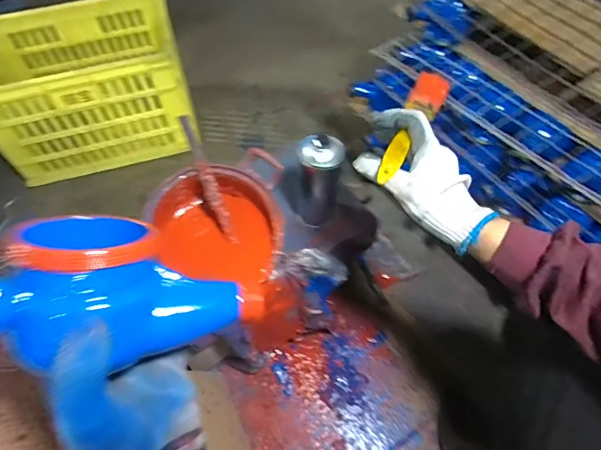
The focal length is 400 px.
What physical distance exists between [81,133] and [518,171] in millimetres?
1032

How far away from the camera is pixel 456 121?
0.774 metres

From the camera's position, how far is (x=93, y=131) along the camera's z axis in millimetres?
1060

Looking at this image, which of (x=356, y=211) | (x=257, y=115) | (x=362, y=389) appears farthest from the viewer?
(x=257, y=115)

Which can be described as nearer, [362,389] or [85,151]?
[362,389]

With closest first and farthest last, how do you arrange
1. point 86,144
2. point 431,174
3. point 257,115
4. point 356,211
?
1. point 431,174
2. point 356,211
3. point 86,144
4. point 257,115

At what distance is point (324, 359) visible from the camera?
32.06 inches

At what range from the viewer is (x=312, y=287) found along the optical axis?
66.5 cm

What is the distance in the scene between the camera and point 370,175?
427 millimetres

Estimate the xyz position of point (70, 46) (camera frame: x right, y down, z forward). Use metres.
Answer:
(-0.686, -0.533, 1.182)

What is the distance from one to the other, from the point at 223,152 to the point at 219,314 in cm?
98.4

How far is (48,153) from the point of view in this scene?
3.521 feet

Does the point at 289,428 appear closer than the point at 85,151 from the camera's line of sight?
Yes

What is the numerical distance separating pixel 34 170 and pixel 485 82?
1.143 meters

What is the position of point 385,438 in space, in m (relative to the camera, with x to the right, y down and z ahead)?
(0.158, 0.398, 0.744)

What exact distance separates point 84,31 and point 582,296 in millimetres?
1356

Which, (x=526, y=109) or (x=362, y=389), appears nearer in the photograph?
(x=526, y=109)

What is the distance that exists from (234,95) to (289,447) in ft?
3.555

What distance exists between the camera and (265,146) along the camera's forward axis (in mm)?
1195

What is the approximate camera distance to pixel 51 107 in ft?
3.173

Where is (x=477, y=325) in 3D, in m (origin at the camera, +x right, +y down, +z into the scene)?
(0.400, 0.228, 0.921)

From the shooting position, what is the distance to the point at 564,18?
0.656 m

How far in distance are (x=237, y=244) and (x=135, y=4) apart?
908mm
